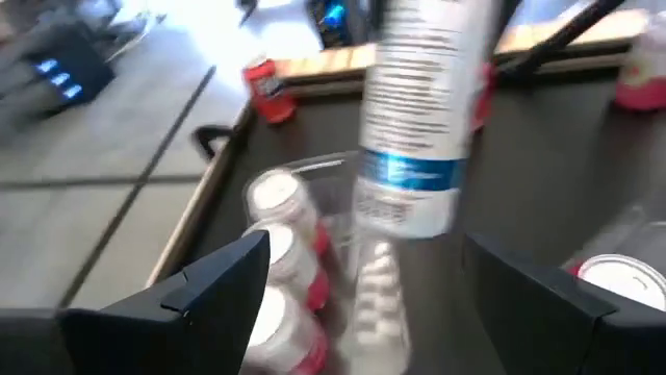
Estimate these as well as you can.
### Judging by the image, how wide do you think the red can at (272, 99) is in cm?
~6.7 centimetres.

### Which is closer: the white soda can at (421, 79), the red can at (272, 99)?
The white soda can.

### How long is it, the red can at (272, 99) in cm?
~12.1 centimetres.

